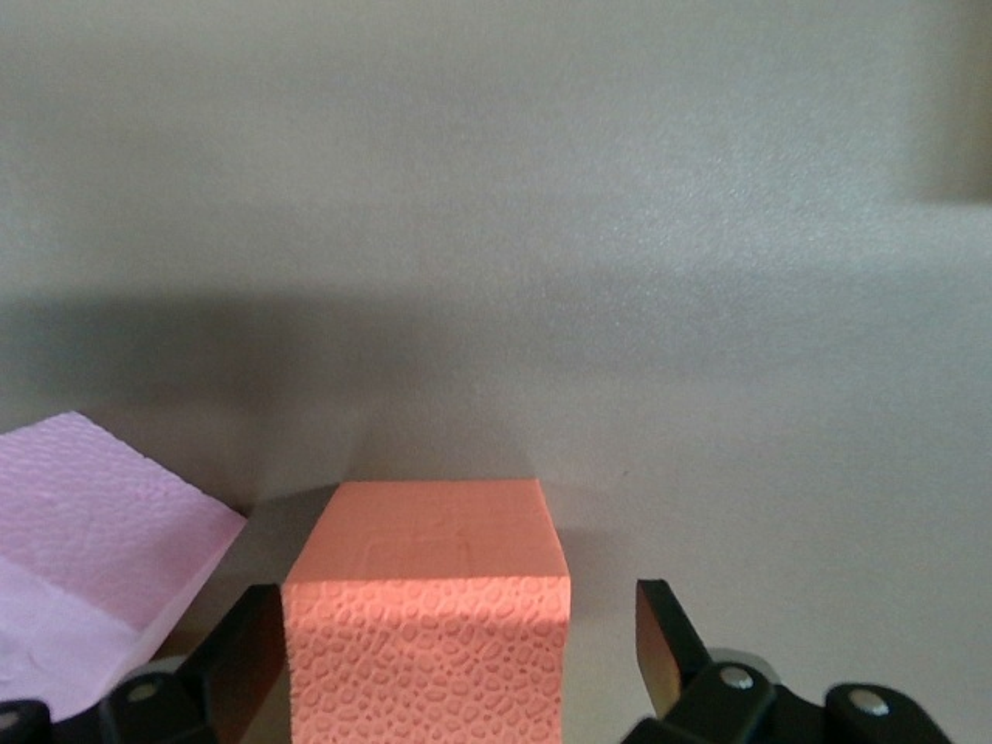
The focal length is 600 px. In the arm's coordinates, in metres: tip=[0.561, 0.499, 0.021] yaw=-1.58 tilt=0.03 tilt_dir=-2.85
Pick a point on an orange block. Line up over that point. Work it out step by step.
Orange block: at (425, 620)
Where the gripper would land: (460, 593)
Offset right in the image ≈ -0.005 m
Offset up in the image ≈ 0.014 m (measured in the arm's xy plane; from this camera angle, the point appears below the landing spot)
Image right, in the arm's axes = (cos(yaw), sin(yaw)) = (cos(-1.58), sin(-1.58)) = (-0.009, -1.000)
Image up, in the arm's axes = (-sin(yaw), cos(yaw)) = (1.000, -0.009)
Move = offset right × image right + offset up × image up = -0.005 × (-0.009, -1.000) + 0.014 × (1.000, -0.009) = (0.014, 0.005) m
Target = tip + move = (0.561, 0.499) + (0.014, 0.005) = (0.575, 0.504) m
Length of the move = √(0.014² + 0.005²) = 0.015 m
Lined up already (within 0.02 m)? 0.015 < 0.02, so yes
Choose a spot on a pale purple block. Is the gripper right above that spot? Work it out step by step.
Pale purple block: at (93, 544)
Where the gripper would land: (460, 593)
Offset right in the image ≈ -0.082 m
Offset up in the image ≈ 0.026 m
Image right, in the arm's axes = (cos(yaw), sin(yaw)) = (cos(-1.58), sin(-1.58)) = (-0.009, -1.000)
Image up, in the arm's axes = (-sin(yaw), cos(yaw)) = (1.000, -0.009)
Move = offset right × image right + offset up × image up = -0.082 × (-0.009, -1.000) + 0.026 × (1.000, -0.009) = (0.027, 0.082) m
Target = tip + move = (0.561, 0.499) + (0.027, 0.082) = (0.588, 0.581) m
Length of the move = √(0.027² + 0.082²) = 0.086 m
Lined up (within 0.02 m)? 0.086 ≥ 0.02, so no
